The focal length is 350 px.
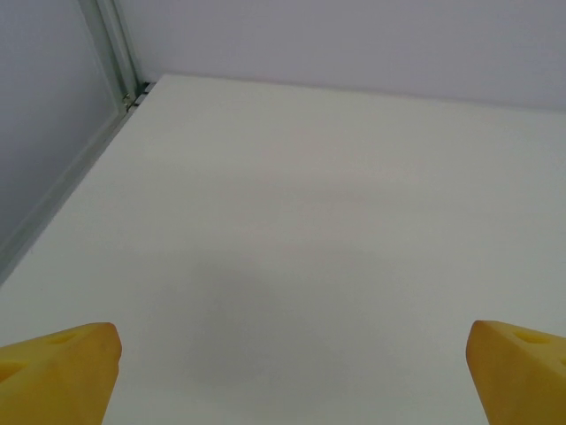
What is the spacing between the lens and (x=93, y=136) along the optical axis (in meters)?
0.41

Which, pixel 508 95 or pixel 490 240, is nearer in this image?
pixel 490 240

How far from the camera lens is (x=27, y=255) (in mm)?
267

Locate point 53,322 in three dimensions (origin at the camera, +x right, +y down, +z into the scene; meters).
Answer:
(-0.154, 0.075, 0.233)

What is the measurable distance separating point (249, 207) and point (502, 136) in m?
0.31

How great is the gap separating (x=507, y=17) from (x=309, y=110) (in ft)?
0.76

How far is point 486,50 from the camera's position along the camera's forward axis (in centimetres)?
39.4

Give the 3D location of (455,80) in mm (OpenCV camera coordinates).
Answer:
(215, -163, 423)

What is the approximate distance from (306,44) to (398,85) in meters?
0.13

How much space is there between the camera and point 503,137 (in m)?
0.40

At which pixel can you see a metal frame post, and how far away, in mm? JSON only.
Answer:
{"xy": [110, 53], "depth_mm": 413}

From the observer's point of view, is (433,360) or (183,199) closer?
(433,360)

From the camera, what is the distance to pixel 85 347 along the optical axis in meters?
0.08

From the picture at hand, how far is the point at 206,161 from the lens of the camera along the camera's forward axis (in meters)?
0.35

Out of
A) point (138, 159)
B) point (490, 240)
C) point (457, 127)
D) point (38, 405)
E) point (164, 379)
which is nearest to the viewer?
point (38, 405)

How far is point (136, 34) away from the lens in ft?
1.36

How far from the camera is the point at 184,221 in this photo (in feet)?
0.97

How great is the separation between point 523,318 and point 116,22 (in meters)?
0.49
